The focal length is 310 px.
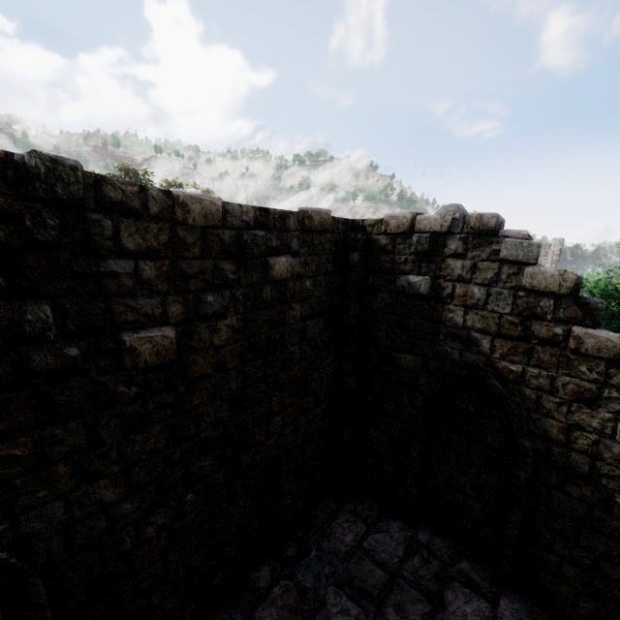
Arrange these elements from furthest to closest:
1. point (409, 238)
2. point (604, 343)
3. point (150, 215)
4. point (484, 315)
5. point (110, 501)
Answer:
point (409, 238)
point (484, 315)
point (604, 343)
point (110, 501)
point (150, 215)

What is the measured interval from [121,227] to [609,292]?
3759 centimetres

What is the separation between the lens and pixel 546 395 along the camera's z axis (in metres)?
5.28

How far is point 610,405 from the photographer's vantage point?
4824 millimetres

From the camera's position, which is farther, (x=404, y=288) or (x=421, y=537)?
(x=421, y=537)

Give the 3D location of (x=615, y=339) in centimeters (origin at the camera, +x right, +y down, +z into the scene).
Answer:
(458, 44, 465)

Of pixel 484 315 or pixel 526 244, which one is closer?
pixel 526 244

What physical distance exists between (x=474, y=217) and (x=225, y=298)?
4.54 meters

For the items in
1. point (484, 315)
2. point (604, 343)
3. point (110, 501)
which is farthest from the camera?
point (484, 315)

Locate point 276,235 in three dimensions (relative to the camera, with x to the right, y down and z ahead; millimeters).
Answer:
(-534, -1183, 4949)

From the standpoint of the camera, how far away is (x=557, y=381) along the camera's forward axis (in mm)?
5164

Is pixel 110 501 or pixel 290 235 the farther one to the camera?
pixel 290 235

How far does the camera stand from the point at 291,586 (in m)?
5.88

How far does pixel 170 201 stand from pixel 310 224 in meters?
2.60

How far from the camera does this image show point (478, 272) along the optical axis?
224 inches

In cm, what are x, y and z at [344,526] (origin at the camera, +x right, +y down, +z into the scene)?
(79, 495, 709)

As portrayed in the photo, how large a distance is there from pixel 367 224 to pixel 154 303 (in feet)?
15.9

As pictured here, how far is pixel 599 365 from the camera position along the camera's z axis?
4848 millimetres

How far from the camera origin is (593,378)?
4.90m

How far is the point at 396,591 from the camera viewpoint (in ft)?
19.2

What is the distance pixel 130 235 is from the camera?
3.22m

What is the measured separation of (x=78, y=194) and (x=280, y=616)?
7.07 metres

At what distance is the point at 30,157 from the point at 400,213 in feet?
18.7
